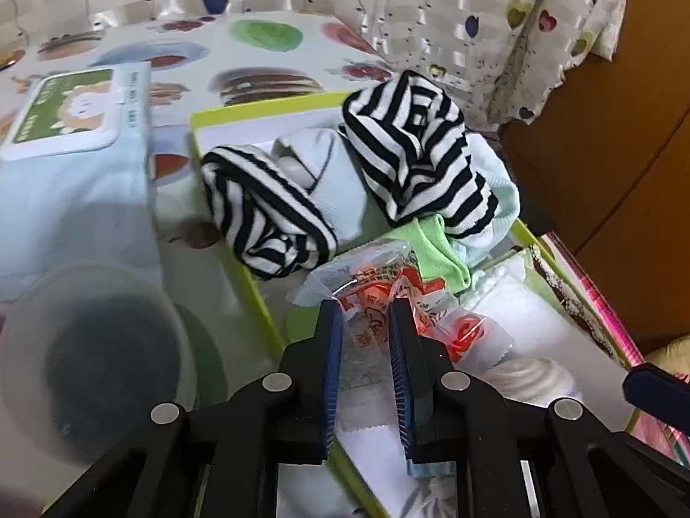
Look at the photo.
<question>The striped towel located at [269, 223]: how wide?</question>
<answer>The width across the striped towel located at [269, 223] works out to 3.7 centimeters.</answer>
